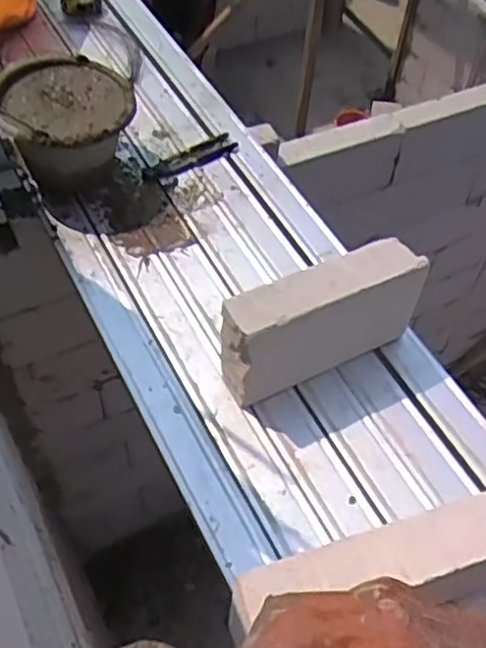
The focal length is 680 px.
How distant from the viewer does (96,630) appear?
2.48 metres

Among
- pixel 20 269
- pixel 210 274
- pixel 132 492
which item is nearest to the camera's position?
pixel 210 274

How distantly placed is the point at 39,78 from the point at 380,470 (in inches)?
36.67

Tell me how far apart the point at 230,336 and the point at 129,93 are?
0.58 meters

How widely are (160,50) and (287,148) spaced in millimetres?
408

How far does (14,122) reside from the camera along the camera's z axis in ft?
3.85

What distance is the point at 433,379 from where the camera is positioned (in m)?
1.10

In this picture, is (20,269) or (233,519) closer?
(233,519)

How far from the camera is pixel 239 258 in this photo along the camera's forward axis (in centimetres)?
121.7

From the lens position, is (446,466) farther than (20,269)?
No

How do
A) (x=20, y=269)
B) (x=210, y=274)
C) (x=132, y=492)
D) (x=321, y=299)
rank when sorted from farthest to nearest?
(x=132, y=492) → (x=20, y=269) → (x=210, y=274) → (x=321, y=299)

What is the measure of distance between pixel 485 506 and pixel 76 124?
91.1 cm

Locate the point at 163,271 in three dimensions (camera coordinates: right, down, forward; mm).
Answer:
(-139, -92, 1208)

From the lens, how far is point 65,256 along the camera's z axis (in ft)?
3.99

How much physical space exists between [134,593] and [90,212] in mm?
1816

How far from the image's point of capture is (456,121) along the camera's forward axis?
170.7 cm

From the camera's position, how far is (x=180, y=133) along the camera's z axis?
146.3 centimetres

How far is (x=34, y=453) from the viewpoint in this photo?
81.21 inches

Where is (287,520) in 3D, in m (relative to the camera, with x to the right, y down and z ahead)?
(0.062, 0.275, 0.950)

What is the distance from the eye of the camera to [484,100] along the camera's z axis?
1643 millimetres

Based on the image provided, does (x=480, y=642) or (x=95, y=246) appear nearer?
(x=480, y=642)

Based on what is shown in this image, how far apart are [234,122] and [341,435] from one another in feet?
2.56

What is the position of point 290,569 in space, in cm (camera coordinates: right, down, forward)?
(4.9, 25.3, 70.1)
